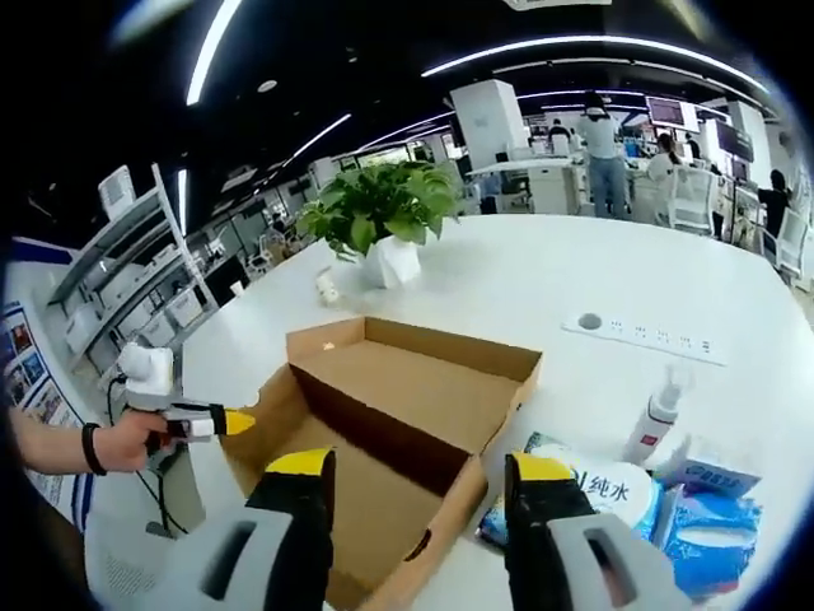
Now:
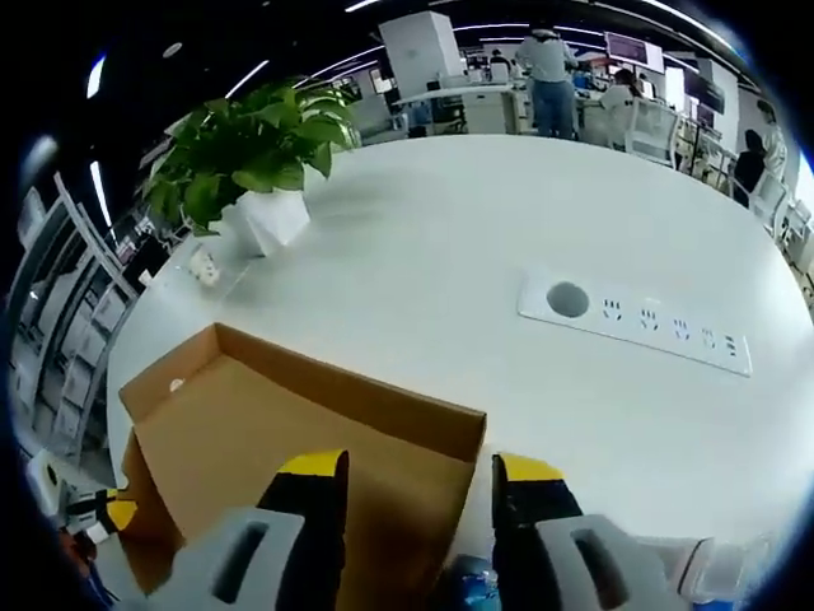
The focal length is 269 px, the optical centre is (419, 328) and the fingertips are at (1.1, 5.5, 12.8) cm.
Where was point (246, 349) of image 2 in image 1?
[388, 332]
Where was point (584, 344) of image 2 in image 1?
[597, 344]
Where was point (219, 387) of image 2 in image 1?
[364, 355]
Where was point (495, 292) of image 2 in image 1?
[548, 317]
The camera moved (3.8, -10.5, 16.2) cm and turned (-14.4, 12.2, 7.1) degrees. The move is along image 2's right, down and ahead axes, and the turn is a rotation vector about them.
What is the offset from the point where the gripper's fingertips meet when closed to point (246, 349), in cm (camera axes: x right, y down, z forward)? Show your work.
In image 1: (388, 332)
Lens distortion: too large to triangulate
Depth ≈ 22.2 cm
Right of the camera ≈ -16.9 cm
Down from the camera ≈ 2.0 cm
From the fingertips = (right, down, depth) - fingertips = (-16.9, 2.0, 22.2) - (1.1, 5.5, 12.8) = (-18.0, -3.5, 9.4) cm
Is that point where the fingertips would close? no
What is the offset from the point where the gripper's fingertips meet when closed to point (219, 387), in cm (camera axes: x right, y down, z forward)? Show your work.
In image 1: (364, 355)
Lens distortion: too large to triangulate
Depth ≈ 21.3 cm
Right of the camera ≈ -20.3 cm
Down from the camera ≈ 6.0 cm
From the fingertips = (right, down, depth) - fingertips = (-20.3, 6.0, 21.3) - (1.1, 5.5, 12.8) = (-21.4, 0.5, 8.5) cm
Is that point where the fingertips would close? no
